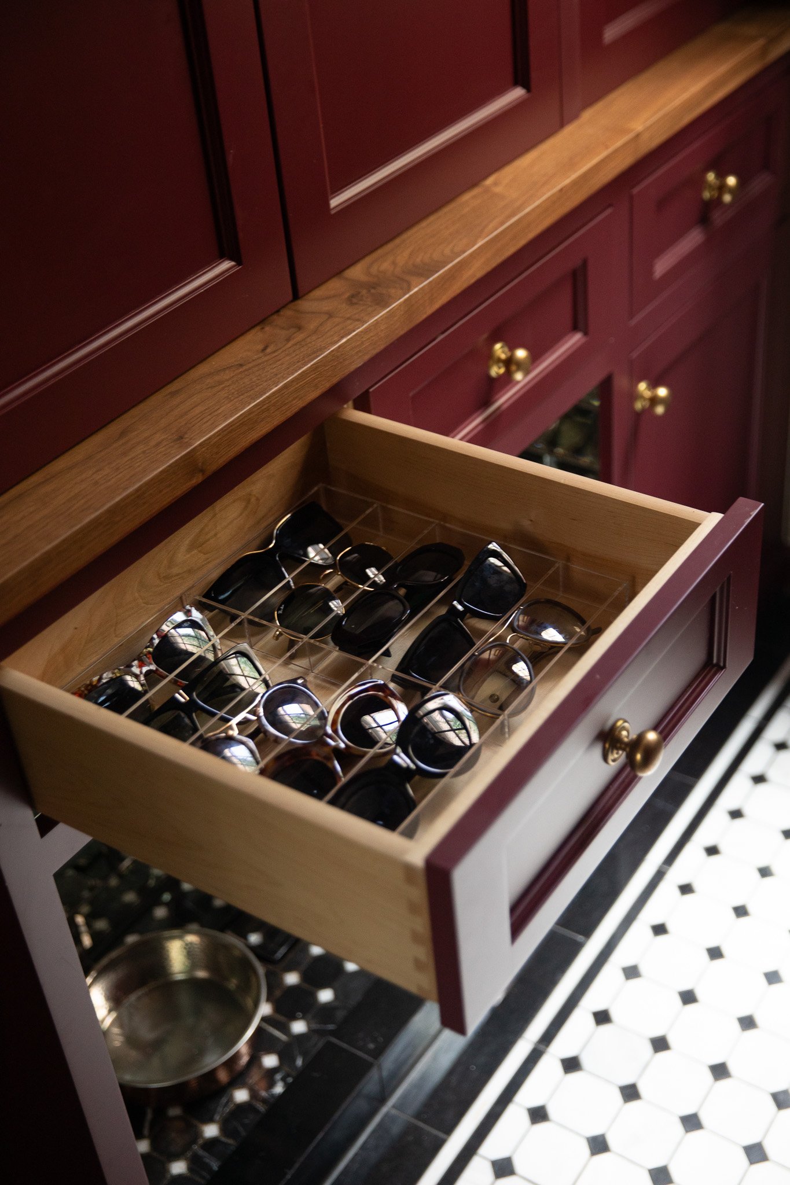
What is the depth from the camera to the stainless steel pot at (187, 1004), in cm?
187.1
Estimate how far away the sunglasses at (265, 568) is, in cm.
119.7
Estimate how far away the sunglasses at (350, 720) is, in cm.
102.1
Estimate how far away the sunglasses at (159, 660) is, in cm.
109.1
